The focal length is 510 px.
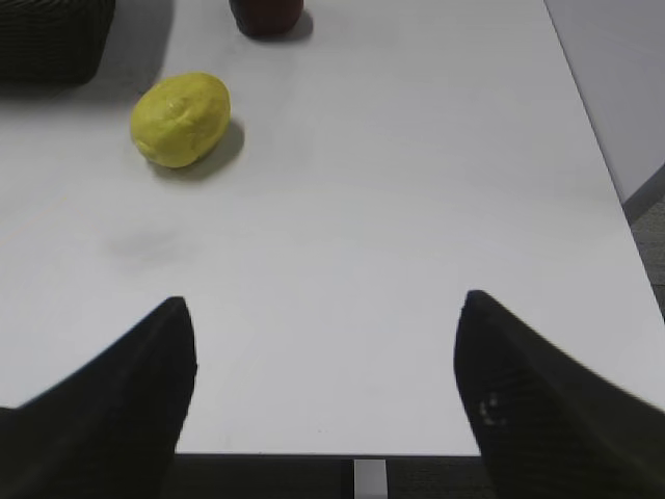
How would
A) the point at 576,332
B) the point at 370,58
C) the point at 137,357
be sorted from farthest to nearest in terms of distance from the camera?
1. the point at 370,58
2. the point at 576,332
3. the point at 137,357

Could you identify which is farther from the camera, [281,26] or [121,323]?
[281,26]

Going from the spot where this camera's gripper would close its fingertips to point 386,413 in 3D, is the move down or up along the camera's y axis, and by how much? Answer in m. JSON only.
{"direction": "down", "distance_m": 0.095}

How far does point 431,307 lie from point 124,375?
1.053ft

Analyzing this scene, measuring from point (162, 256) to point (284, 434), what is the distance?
0.173 meters

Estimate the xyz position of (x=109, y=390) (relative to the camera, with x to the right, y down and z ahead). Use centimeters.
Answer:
(-3.5, 2.5, 8.0)

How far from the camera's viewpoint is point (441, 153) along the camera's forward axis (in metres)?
0.486

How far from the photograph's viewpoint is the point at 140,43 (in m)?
0.575

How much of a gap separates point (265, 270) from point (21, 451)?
34.0cm

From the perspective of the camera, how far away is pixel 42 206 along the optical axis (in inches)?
17.28

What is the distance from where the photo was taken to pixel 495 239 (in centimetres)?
42.4

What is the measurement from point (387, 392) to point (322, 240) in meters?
0.135

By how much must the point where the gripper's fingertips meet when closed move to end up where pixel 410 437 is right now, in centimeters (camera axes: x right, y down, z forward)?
(5.0, 10.6, 20.6)

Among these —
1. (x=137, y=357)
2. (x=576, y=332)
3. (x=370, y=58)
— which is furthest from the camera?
(x=370, y=58)

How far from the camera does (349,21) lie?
61.5cm

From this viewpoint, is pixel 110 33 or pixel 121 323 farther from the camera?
pixel 110 33

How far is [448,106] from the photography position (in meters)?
0.528

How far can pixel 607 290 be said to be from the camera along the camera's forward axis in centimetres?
39.7

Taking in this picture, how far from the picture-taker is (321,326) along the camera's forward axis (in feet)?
1.226

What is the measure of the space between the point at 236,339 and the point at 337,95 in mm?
287

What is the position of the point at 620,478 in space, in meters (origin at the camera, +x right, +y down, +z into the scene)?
(0.034, 0.030, 0.061)

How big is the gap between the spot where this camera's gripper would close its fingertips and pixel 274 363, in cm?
24.8

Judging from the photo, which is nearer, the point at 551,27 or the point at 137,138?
the point at 137,138

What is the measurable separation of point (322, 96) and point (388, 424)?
33.7cm

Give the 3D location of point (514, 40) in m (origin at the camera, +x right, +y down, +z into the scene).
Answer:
(0.211, -0.224, 0.603)

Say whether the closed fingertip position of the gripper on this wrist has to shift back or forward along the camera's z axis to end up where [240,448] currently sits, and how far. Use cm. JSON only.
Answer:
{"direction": "forward", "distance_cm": 20.0}

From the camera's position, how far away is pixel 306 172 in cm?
46.8
